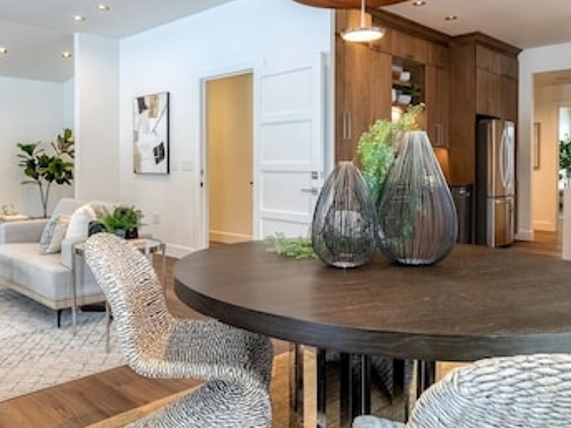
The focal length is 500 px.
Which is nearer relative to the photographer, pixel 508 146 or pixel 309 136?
pixel 309 136

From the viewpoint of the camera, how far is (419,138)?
168 centimetres

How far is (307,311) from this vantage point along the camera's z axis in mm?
1171

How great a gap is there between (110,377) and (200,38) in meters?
3.77

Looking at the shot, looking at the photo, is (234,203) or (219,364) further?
(234,203)

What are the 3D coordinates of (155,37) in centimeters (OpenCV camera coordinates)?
(-156, -210, 562)

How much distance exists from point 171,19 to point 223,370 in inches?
186

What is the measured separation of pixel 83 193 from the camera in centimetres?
582

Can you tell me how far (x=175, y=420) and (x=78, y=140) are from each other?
15.8ft

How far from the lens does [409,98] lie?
19.1 feet

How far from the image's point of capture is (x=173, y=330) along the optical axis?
1.85m

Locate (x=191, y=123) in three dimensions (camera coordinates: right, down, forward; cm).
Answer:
(-105, -101, 536)

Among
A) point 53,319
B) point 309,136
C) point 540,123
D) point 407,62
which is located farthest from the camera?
point 540,123

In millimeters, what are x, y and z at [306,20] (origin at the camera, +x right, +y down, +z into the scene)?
(171, -1707, 4298)

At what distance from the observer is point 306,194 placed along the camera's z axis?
176 inches

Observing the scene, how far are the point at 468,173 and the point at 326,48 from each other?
9.75 ft

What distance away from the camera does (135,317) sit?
1.59 m

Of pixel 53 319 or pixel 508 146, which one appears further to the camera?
pixel 508 146

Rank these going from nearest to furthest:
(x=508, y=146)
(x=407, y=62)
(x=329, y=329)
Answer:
(x=329, y=329) < (x=407, y=62) < (x=508, y=146)

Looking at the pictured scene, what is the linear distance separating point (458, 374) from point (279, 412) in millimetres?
1743

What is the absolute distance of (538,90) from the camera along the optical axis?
27.7 ft

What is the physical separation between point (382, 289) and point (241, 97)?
5.81 metres

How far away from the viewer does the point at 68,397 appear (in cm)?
234
